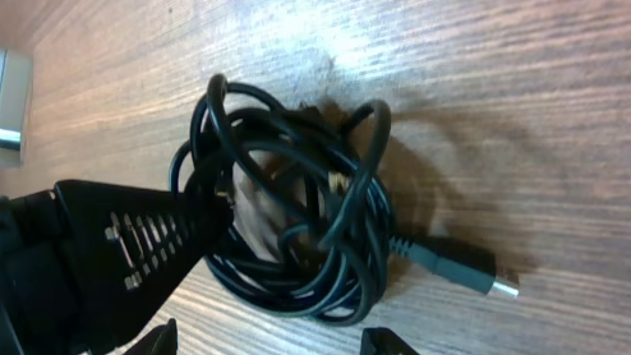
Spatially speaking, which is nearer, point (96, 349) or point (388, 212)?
point (96, 349)

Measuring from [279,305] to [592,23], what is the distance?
0.17 meters

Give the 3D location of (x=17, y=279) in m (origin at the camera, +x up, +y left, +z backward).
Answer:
(-0.034, 0.100, -0.128)

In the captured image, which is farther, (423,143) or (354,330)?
(354,330)

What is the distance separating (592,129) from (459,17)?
6.4 cm

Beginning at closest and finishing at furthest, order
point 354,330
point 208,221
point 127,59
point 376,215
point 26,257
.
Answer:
point 26,257 → point 376,215 → point 208,221 → point 354,330 → point 127,59

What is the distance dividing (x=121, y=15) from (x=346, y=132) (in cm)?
23.6

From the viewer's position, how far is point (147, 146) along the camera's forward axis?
322 mm

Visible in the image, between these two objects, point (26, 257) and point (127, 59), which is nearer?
point (26, 257)

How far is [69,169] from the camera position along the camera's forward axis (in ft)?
1.39

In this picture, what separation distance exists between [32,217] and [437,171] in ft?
0.53

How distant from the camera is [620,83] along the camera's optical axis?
144 mm

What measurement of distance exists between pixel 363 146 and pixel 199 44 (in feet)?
0.46

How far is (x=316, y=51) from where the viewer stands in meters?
0.21

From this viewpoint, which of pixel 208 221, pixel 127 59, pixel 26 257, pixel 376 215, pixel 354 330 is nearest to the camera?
pixel 26 257

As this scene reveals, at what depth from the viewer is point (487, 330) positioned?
17.7cm

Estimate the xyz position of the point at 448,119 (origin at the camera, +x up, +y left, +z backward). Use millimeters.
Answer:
(24, -54, -177)

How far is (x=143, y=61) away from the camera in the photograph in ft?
1.02

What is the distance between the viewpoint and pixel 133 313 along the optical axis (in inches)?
6.05

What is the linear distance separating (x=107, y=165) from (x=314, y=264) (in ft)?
0.81

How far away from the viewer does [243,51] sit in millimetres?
245

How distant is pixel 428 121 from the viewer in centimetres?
18.3

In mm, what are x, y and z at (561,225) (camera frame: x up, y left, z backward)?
(-18, -88, -157)
